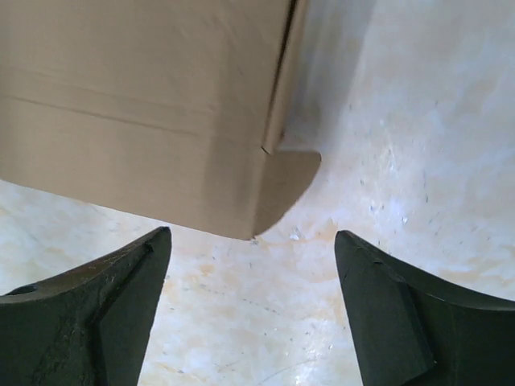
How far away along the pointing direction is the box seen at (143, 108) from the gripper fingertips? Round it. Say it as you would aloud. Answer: seven centimetres
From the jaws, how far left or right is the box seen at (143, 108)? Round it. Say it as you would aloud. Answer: left: six centimetres
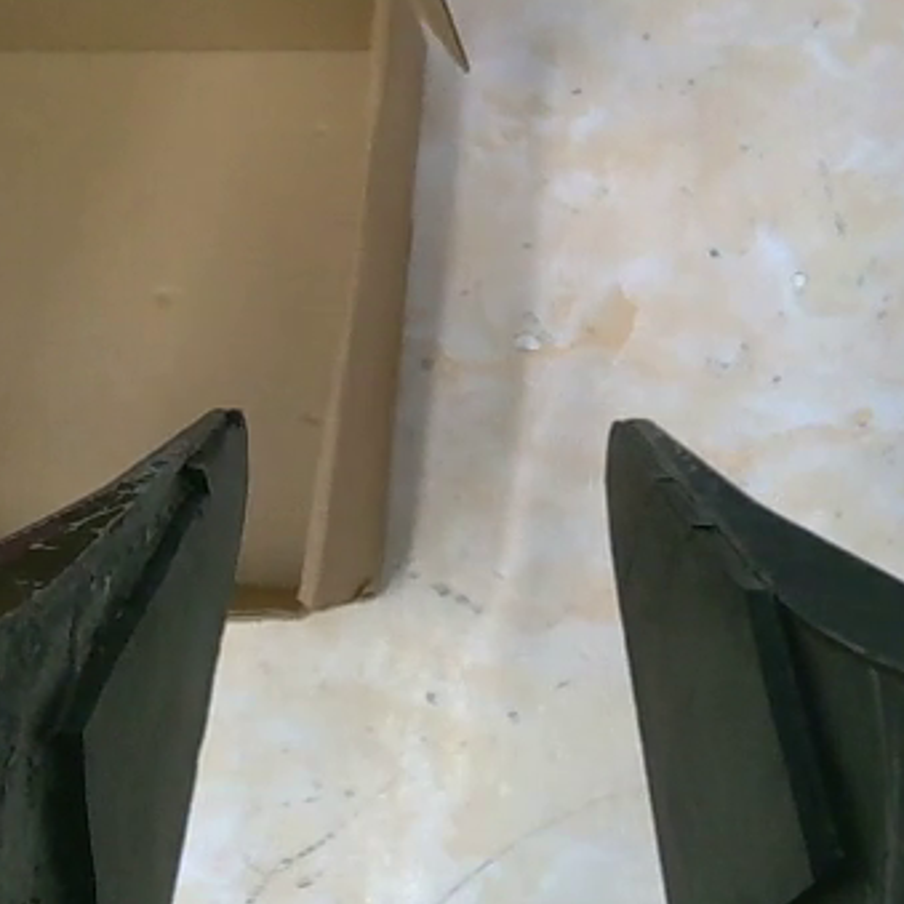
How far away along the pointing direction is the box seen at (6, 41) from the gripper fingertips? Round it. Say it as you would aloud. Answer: twenty-three centimetres
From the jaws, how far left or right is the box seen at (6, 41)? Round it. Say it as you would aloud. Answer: left: fifteen centimetres
